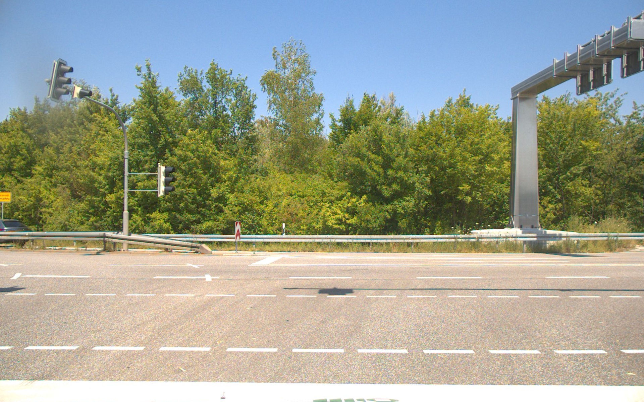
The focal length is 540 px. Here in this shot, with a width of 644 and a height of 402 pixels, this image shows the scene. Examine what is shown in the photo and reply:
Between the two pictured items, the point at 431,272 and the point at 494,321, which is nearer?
the point at 494,321

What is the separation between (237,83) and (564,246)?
864 inches

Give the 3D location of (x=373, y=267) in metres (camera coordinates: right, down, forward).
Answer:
(1.26, 1.83, 14.80)

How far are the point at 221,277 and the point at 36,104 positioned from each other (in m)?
38.1

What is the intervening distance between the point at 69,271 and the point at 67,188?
97.2 ft

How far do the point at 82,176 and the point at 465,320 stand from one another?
29876 mm

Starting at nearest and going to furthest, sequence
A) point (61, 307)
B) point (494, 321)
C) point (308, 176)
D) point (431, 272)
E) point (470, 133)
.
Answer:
point (494, 321) → point (61, 307) → point (431, 272) → point (470, 133) → point (308, 176)

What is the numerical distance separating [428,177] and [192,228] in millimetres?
13052

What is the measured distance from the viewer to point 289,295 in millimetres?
9289

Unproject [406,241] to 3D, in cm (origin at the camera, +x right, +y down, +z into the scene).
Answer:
(375, 196, 2577)

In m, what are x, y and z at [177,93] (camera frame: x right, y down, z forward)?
(-10.38, -6.90, 37.53)

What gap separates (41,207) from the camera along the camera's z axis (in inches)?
1474

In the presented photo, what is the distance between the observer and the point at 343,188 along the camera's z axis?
29249mm

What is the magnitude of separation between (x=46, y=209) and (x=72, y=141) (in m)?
5.27

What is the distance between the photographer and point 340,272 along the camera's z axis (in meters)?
13.5

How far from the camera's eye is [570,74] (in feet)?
77.7

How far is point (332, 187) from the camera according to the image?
31551mm

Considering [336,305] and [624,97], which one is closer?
[336,305]

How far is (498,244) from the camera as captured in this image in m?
25.6

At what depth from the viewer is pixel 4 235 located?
81.5 ft

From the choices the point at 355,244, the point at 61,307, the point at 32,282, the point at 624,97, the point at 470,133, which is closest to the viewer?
the point at 61,307

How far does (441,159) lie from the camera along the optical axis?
2785 cm
